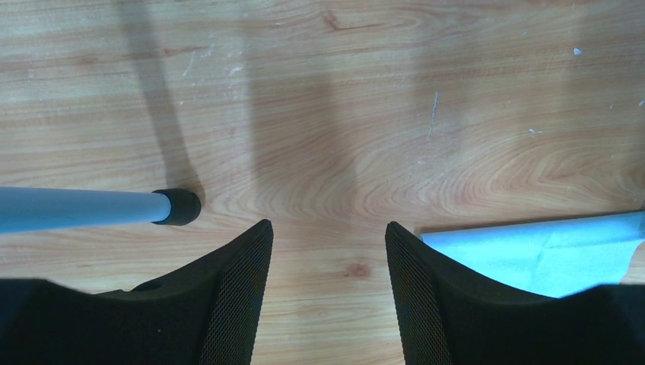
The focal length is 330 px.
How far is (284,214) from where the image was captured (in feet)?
0.619

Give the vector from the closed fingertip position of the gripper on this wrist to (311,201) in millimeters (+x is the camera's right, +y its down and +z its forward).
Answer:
(-9, -10, 36)

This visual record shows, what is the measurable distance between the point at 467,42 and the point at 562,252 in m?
0.144

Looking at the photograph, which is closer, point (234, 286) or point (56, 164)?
point (234, 286)

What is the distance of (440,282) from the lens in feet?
0.261

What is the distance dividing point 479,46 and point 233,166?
0.135m

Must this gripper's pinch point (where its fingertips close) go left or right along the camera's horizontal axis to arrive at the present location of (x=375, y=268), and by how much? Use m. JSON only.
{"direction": "right", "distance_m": 0.030}

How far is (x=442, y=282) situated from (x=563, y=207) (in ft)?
0.514

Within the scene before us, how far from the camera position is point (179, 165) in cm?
17.4

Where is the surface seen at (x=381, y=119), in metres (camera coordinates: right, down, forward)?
(0.027, -0.033, 0.166)

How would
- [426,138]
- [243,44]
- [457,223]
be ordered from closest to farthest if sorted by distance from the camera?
[243,44]
[426,138]
[457,223]

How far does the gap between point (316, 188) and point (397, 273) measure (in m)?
0.075

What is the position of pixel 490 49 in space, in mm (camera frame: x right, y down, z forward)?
(76, -64, 152)

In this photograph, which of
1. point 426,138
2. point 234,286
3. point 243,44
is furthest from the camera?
point 426,138

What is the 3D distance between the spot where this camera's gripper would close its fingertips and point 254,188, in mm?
54

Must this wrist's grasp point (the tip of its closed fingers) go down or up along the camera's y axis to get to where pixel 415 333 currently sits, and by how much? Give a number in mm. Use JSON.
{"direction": "down", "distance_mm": 25}

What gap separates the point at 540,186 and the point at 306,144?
13.3cm

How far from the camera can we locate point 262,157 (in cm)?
17.3

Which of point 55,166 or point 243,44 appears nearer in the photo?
point 243,44

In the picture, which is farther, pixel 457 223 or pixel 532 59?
pixel 457 223

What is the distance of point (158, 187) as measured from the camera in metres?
0.179

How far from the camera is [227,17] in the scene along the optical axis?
0.144 meters

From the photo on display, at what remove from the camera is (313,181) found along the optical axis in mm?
180

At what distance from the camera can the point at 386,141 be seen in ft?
0.561

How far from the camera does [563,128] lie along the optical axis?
16.9 cm

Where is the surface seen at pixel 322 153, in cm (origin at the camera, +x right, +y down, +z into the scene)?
(-0.3, -1.7, 17.3)

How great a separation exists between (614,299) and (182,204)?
16.5cm
